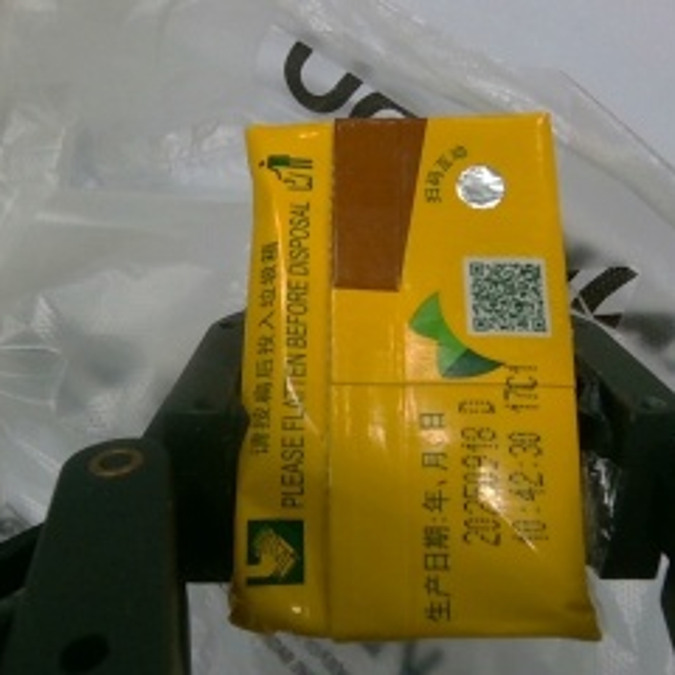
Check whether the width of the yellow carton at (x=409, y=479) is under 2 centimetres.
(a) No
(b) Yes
a
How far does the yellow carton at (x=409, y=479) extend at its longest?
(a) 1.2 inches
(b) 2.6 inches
b
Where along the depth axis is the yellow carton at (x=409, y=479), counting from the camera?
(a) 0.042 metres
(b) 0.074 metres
b
